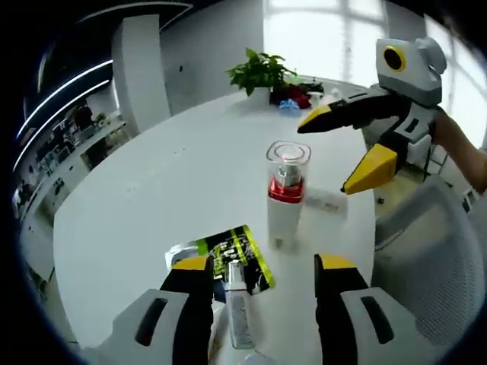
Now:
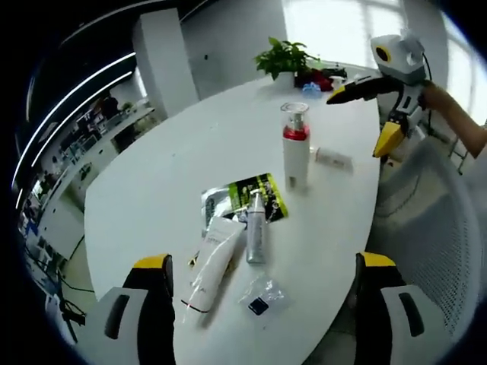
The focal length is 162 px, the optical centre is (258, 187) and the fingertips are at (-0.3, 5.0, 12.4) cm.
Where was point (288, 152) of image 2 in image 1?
[275, 213]
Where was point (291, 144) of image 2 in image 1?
[279, 205]
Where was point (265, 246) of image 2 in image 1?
[252, 325]
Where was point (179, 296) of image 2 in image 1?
out of view
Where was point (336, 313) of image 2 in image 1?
out of view
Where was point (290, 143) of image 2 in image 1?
[278, 204]
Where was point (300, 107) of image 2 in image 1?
[297, 155]
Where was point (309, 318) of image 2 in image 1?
out of view
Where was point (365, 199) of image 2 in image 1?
[363, 252]
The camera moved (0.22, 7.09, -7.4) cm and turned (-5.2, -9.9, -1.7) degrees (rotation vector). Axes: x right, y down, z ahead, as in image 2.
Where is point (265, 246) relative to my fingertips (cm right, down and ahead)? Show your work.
In image 1: (252, 325)
Lens distortion: too large to triangulate
Estimated depth ≈ 22.9 cm
Right of the camera ≈ 0.9 cm
Down from the camera ≈ 8.8 cm
From the fingertips = (right, down, depth) - fingertips = (0.9, 8.8, 22.9) - (-0.3, 5.0, 12.4) = (1.2, 3.8, 10.5) cm
Between the fingers? no
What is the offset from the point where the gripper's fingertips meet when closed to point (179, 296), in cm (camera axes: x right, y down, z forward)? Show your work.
In image 1: out of view, so can't triangulate
Estimated depth ≈ 19.5 cm
Right of the camera ≈ -12.9 cm
Down from the camera ≈ 17.9 cm
From the fingertips = (right, down, depth) - fingertips = (-12.9, 17.9, 19.5) - (-0.3, 5.0, 12.4) = (-12.6, 12.9, 7.1) cm
Between the fingers? no
